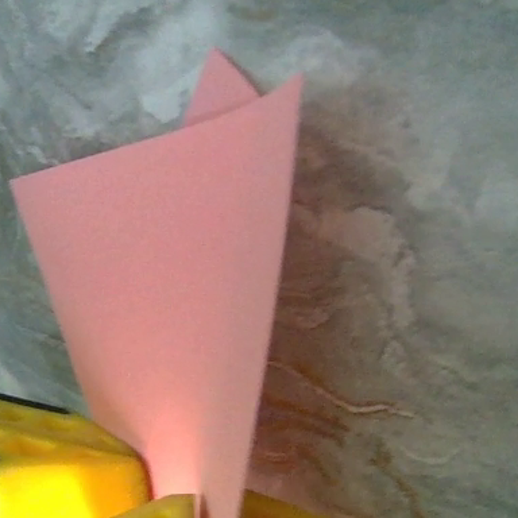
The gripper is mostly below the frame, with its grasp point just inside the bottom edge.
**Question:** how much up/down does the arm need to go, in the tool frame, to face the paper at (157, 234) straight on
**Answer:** up 1.7 inches

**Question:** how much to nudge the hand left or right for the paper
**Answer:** left 0.4 inches

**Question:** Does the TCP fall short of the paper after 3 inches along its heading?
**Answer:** no

